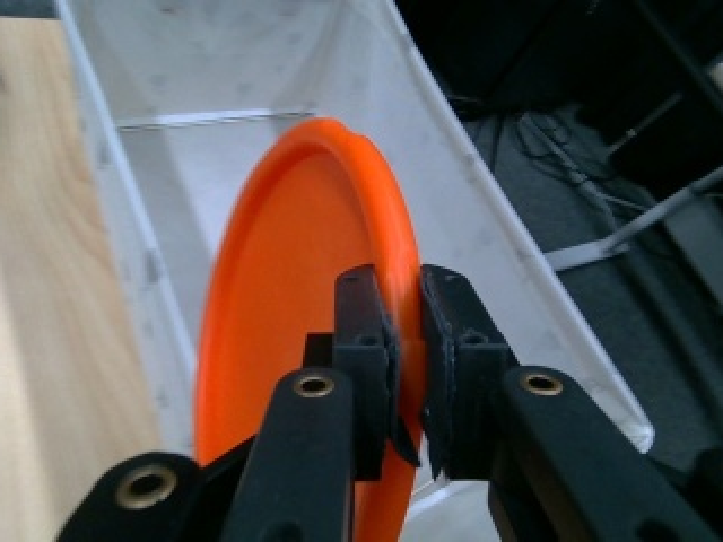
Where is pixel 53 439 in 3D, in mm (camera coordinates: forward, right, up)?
(369, -234, -128)

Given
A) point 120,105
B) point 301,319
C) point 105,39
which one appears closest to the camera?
point 301,319

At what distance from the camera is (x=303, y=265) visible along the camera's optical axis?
20.3 centimetres

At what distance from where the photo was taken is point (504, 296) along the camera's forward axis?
42.5 cm

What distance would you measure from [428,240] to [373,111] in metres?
0.150

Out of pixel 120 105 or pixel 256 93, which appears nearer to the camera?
pixel 120 105

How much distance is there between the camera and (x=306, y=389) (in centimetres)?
7.4

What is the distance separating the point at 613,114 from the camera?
1.795 m

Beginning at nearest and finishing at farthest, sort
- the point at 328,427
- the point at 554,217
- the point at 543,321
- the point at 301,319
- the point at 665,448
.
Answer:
the point at 328,427 < the point at 301,319 < the point at 543,321 < the point at 665,448 < the point at 554,217

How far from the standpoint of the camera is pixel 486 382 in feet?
0.259

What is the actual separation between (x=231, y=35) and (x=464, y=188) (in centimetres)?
27.5

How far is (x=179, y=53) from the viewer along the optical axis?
0.475 meters

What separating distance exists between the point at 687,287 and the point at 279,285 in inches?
74.05

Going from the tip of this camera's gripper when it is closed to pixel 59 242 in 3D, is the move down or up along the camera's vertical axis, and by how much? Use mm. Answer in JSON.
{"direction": "up", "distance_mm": 32}

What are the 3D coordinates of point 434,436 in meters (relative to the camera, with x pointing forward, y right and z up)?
(0.085, 0.013, -0.029)

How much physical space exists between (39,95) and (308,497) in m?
0.577

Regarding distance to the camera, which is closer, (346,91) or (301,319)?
(301,319)

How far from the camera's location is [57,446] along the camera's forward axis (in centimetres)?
36.8

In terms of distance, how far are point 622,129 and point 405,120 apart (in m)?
1.629

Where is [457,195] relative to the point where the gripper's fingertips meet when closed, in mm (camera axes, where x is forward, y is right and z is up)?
(332, 79, 75)

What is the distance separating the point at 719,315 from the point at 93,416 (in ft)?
6.239

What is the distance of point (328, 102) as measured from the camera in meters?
0.580

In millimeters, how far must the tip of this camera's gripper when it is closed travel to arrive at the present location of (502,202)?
311

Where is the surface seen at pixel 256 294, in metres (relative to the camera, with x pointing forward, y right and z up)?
(0.231, -0.049, -0.011)

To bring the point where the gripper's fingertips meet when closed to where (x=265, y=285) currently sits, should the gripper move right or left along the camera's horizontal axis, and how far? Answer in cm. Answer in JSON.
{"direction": "left", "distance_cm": 5.2}

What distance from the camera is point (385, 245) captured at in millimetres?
117

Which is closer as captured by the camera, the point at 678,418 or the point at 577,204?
the point at 678,418
